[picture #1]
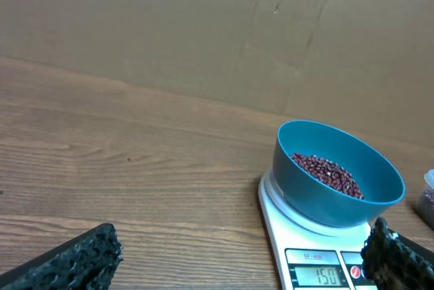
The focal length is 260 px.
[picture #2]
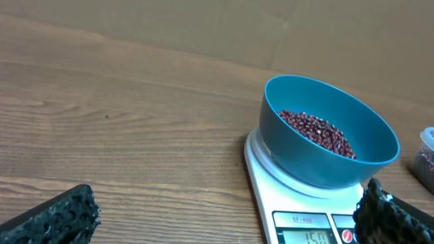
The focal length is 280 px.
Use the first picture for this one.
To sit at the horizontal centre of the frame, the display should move left.
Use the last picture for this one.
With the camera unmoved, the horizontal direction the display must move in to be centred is left.
